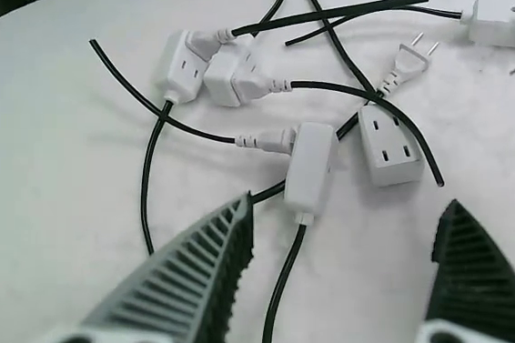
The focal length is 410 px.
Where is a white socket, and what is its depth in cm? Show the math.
Pixel: (389, 146)
Edges: (383, 110), (400, 183)
Span in the image = sqrt((400 - 383)**2 + (183 - 110)**2) = 75 px
Real span ~ 4.4 cm
Depth = focal length * real span / span in the image = 410 * 4.4 / 75 = 24.1 cm
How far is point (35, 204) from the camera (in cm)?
28.6
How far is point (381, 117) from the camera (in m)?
0.242
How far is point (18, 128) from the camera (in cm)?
33.1
